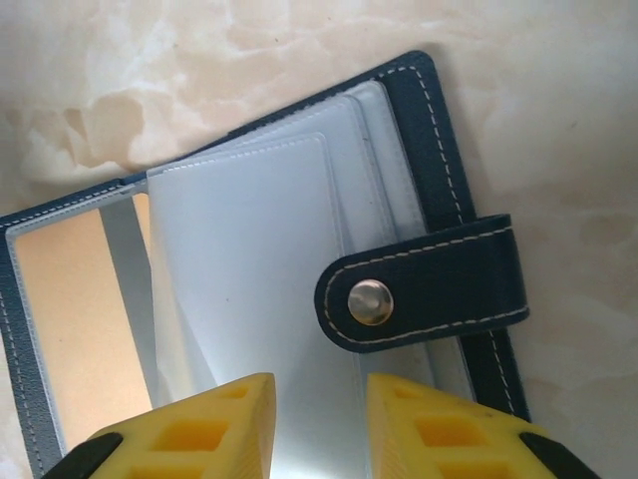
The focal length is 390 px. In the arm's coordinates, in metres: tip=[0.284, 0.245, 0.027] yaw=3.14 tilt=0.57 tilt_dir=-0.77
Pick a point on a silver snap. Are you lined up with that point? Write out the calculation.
Silver snap: pixel (370, 302)
Where the gripper would land: (336, 377)
Gap right in the image ≈ 0.013 m
Gap up in the image ≈ 0.023 m
Image right, in the arm's axes = (cos(yaw), sin(yaw)) = (cos(3.14), sin(3.14)) = (-1.000, 0.002)
Image up, in the arm's axes = (-sin(yaw), cos(yaw)) = (-0.002, -1.000)
Move = gap right × image right + gap up × image up = 0.013 × (-1.000, 0.002) + 0.023 × (-0.002, -1.000) = (-0.013, -0.023) m
Goal = tip + move = (0.284, 0.245) + (-0.013, -0.023) = (0.271, 0.222) m
Distance to move = √((-0.013)² + (-0.023)²) = 0.026 m
Lined up (within 0.02 m)? 0.026 ≥ 0.02, so no
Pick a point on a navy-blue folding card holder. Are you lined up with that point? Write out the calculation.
Navy-blue folding card holder: pixel (299, 249)
Where the gripper would land: (336, 377)
Gap right in the image ≈ -0.010 m
Gap up in the image ≈ 0.033 m
Image right, in the arm's axes = (cos(yaw), sin(yaw)) = (cos(3.14), sin(3.14)) = (-1.000, 0.002)
Image up, in the arm's axes = (-sin(yaw), cos(yaw)) = (-0.002, -1.000)
Move = gap right × image right + gap up × image up = -0.010 × (-1.000, 0.002) + 0.033 × (-0.002, -1.000) = (0.010, -0.033) m
Goal = tip + move = (0.284, 0.245) + (0.010, -0.033) = (0.294, 0.212) m
Distance to move = √(0.010² + (-0.033)²) = 0.034 m
Lined up (within 0.02 m)? 0.034 ≥ 0.02, so no
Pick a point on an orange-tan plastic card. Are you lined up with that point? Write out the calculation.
Orange-tan plastic card: pixel (70, 329)
Where the gripper would land: (336, 377)
Gap right in the image ≈ -0.091 m
Gap up in the image ≈ 0.005 m
Image right, in the arm's axes = (cos(yaw), sin(yaw)) = (cos(3.14), sin(3.14)) = (-1.000, 0.002)
Image up, in the arm's axes = (-sin(yaw), cos(yaw)) = (-0.002, -1.000)
Move = gap right × image right + gap up × image up = -0.091 × (-1.000, 0.002) + 0.005 × (-0.002, -1.000) = (0.091, -0.005) m
Goal = tip + move = (0.284, 0.245) + (0.091, -0.005) = (0.375, 0.240) m
Distance to move = √(0.091² + (-0.005)²) = 0.091 m
Lined up (within 0.02 m)? 0.091 ≥ 0.02, so no
